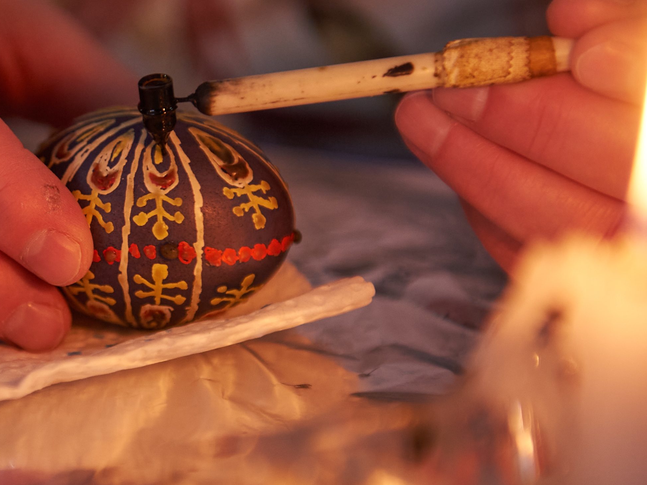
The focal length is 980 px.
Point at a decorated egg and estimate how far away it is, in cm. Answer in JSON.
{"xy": [171, 217], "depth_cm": 17.9}
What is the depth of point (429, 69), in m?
0.18
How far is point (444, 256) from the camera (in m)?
0.23
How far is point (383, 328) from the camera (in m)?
0.20
